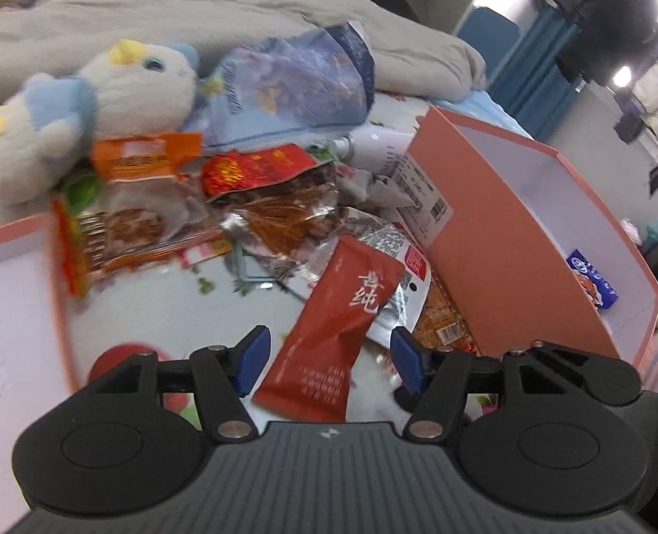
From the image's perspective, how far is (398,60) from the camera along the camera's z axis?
0.547 metres

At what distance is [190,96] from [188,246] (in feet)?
0.482

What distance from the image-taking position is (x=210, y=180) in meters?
0.250

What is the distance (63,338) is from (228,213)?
158 millimetres

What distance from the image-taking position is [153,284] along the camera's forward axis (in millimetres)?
208

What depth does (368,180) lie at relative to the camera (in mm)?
302

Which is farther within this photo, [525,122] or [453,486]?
[525,122]

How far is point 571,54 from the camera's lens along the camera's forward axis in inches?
38.47

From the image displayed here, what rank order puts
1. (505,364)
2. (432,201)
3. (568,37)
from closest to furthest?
(505,364), (432,201), (568,37)

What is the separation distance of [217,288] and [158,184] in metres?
0.089

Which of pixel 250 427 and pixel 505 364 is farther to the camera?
pixel 505 364

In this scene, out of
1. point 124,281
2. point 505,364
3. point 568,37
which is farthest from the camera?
point 568,37

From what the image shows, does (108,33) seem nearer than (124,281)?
No

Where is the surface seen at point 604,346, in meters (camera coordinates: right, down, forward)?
(0.192, 0.057, 0.160)

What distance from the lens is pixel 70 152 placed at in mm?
182

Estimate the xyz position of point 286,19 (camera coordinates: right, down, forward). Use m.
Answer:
(-0.088, -0.494, 0.508)

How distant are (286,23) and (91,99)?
0.433 meters

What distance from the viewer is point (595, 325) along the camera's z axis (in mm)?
167

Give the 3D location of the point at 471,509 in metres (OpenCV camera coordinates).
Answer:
(0.022, 0.039, 0.037)

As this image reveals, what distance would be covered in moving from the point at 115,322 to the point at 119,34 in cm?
37.4

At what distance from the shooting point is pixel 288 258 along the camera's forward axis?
0.260 metres

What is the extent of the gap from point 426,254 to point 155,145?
0.274 m

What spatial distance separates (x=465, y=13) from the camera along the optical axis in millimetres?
1371
